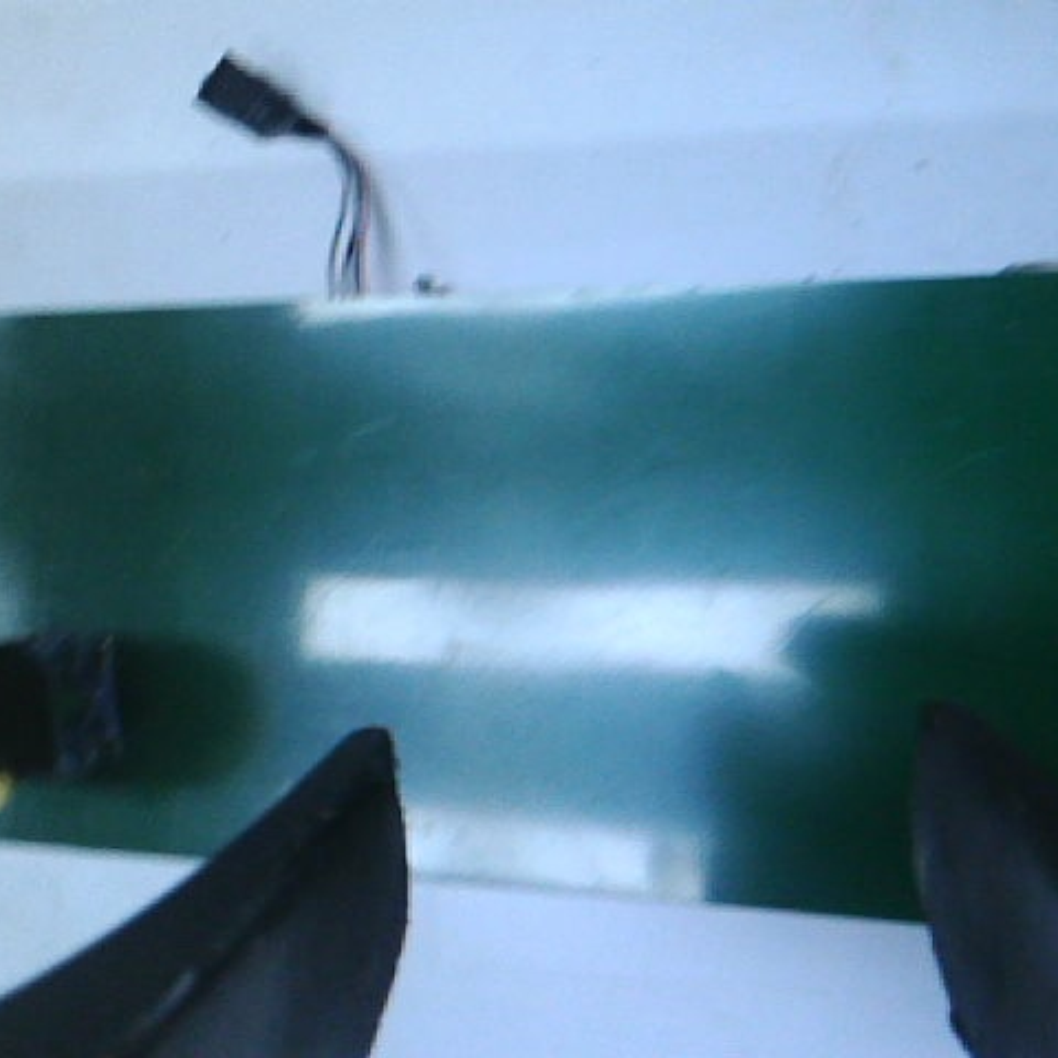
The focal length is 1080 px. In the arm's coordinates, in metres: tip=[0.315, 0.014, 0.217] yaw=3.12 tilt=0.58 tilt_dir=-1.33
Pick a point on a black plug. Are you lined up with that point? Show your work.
Black plug: pixel (239, 93)
Going straight down, the gripper lands at: (769, 761)
Error right in the picture ~ -0.169 m
Error up in the picture ~ 0.213 m
Picture right, in the arm's axes = (cos(yaw), sin(yaw)) = (cos(3.12), sin(3.12)) = (-1.000, 0.022)
Picture up, in the arm's axes = (-sin(yaw), cos(yaw)) = (-0.022, -1.000)
Move = error right * picture right + error up * picture up = -0.169 * (-1.000, 0.022) + 0.213 * (-0.022, -1.000) = (0.164, -0.217) m
New position = tip + move = (0.315, 0.014) + (0.164, -0.217) = (0.479, -0.203) m
Distance to move = sqrt(0.164**2 + (-0.217)**2) = 0.272 m
Lined up (within 0.02 m)? 0.272 >= 0.02, so no
